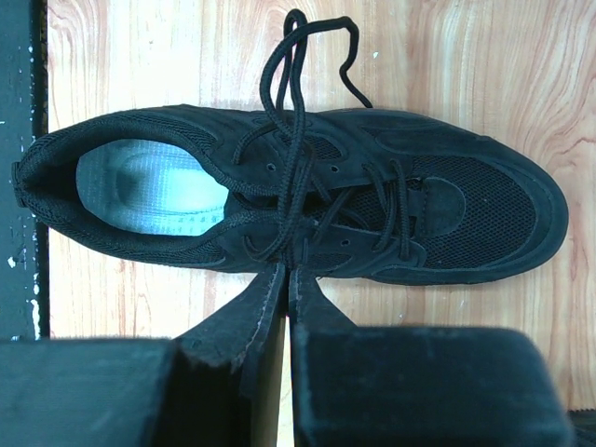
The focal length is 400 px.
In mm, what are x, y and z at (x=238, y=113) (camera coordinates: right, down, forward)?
(-30, -56, 203)

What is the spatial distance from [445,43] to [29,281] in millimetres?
342

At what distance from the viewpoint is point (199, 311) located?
285 millimetres

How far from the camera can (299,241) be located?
0.174 metres

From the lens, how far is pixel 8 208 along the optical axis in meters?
0.302

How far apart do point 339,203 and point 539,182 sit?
0.347ft

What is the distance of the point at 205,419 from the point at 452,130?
7.94 inches

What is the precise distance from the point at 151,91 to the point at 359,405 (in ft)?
0.967

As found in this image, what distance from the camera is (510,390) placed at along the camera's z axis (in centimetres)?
3.1

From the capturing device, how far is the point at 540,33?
0.246m

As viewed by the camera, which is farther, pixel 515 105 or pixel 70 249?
pixel 70 249

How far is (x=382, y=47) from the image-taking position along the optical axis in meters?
0.260

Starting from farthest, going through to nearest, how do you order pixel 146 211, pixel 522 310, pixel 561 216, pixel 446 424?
1. pixel 522 310
2. pixel 146 211
3. pixel 561 216
4. pixel 446 424

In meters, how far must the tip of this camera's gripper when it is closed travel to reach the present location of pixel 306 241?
0.029

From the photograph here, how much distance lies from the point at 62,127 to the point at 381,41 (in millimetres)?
235

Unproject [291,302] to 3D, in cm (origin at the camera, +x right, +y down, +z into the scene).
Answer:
(-0.1, 2.0, 10.2)

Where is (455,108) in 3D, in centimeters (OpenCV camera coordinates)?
(10.2, -7.4, 25.5)

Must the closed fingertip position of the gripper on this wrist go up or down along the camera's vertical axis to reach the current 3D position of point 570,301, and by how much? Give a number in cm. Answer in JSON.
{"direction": "down", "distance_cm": 3.3}

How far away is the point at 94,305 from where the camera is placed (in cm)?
29.6

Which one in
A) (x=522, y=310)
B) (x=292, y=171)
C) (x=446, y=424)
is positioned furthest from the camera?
(x=522, y=310)

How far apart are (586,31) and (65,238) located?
0.379 meters

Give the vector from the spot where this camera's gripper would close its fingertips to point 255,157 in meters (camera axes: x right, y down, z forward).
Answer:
(-0.015, -0.046, 0.024)

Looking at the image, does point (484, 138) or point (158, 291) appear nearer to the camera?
point (484, 138)

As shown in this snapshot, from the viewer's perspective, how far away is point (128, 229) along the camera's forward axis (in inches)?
9.01

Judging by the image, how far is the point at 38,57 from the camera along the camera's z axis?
0.298 metres

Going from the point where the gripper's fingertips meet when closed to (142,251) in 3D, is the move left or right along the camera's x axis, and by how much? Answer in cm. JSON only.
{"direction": "left", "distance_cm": 7.2}

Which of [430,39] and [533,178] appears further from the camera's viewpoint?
[430,39]
